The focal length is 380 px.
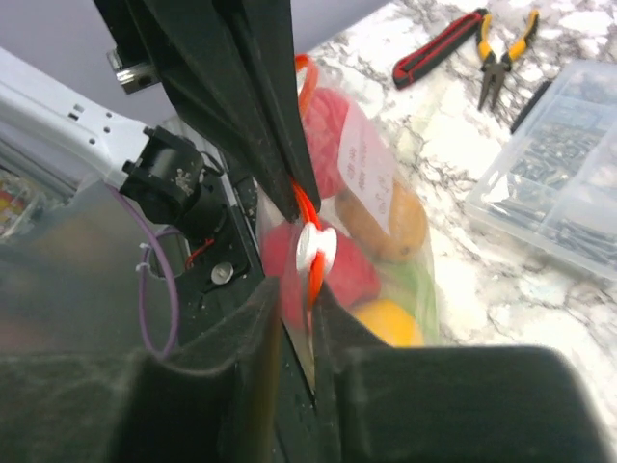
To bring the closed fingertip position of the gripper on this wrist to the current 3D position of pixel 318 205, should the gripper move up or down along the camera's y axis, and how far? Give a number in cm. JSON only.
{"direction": "up", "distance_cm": 3.1}

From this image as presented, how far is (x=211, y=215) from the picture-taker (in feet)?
1.57

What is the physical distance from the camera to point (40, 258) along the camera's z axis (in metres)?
0.63

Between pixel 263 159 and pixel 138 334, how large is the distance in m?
0.41

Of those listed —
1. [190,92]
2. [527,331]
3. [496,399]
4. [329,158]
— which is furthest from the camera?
[527,331]

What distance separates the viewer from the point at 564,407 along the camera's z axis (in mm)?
31

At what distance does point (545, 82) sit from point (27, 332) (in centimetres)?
76.5

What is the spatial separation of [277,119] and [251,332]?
3.06 inches

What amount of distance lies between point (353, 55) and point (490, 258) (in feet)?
1.29

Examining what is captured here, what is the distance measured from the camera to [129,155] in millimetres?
378

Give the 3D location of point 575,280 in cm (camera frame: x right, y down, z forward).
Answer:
(22.6, 4.0, 32.1)

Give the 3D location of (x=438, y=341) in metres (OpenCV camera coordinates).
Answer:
(0.114, 0.097, 0.337)

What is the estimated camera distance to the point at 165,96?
666 millimetres

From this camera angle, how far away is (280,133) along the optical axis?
0.445 ft

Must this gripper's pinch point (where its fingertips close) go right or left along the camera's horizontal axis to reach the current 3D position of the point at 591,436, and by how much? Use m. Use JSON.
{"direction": "right", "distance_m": 0.028}

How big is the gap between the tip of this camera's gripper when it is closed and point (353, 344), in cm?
7.1

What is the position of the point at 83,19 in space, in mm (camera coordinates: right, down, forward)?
(-327, -307, 538)

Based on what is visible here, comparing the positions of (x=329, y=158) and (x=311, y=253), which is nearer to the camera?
(x=311, y=253)

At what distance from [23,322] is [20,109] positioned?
37.9 centimetres

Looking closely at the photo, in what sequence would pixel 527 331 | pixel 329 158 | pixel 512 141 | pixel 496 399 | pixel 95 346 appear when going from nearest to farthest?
pixel 496 399
pixel 329 158
pixel 527 331
pixel 512 141
pixel 95 346

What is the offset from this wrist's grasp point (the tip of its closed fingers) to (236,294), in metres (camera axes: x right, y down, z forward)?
(-0.081, 0.052, 0.293)

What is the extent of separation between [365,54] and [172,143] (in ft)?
1.11

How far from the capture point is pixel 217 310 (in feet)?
1.45

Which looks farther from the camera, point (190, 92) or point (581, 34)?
point (581, 34)

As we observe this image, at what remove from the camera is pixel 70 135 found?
0.35m

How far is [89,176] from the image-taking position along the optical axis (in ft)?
2.27

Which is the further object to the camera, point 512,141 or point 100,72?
point 100,72
